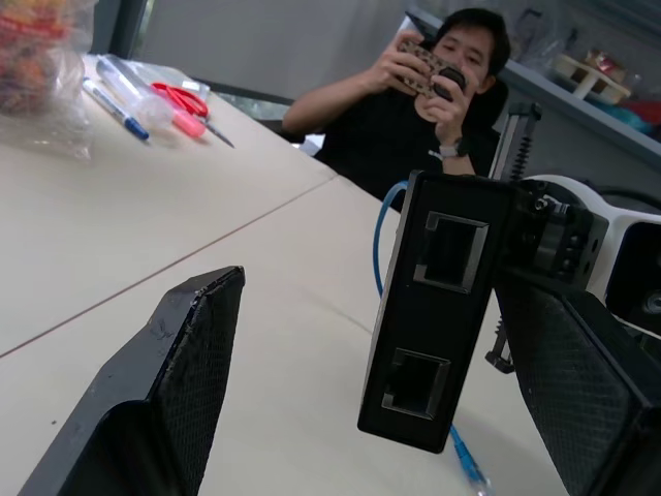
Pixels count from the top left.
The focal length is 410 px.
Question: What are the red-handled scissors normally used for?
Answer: They are used for cutting things such as paper or tape.

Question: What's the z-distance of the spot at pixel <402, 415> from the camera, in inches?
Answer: 3.7 inches

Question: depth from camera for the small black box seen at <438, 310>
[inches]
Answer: 3.6 inches

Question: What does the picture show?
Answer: A gripper's black jaws are open around a black box with two square ports above a pale table, while a person in the background holds up a phone.

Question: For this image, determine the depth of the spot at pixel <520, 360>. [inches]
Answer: 3.7 inches

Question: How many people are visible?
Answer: There is one person visible.

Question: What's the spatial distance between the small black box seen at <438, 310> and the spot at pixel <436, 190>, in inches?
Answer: 1.0 inches

